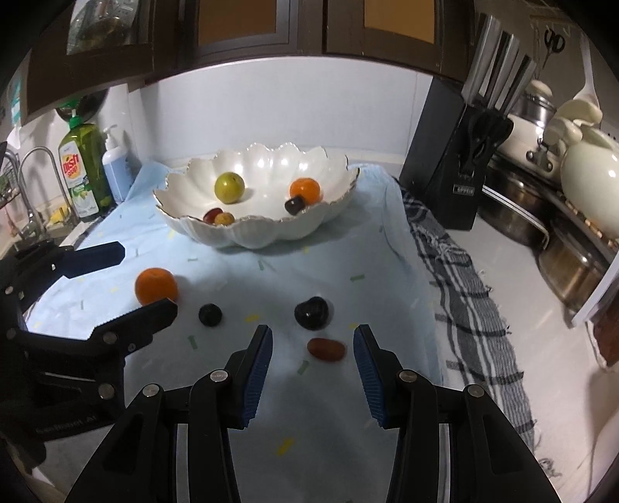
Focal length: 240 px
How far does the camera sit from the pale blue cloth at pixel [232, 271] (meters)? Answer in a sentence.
The z-distance from the camera to the pale blue cloth at pixel [232, 271] is 0.24 meters.
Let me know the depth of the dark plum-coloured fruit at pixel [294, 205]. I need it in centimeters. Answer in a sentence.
Relative to the camera, the dark plum-coloured fruit at pixel [294, 205] sits at a depth of 31 centimeters.
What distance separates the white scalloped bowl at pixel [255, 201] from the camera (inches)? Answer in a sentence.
The range from the camera to the white scalloped bowl at pixel [255, 201] is 14 inches.
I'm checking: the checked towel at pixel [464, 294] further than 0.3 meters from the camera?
no
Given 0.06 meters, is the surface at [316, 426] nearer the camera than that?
no
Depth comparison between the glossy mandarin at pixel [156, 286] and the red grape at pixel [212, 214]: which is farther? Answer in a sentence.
In this photo, of the glossy mandarin at pixel [156, 286] and the red grape at pixel [212, 214], the more distant one is the red grape.
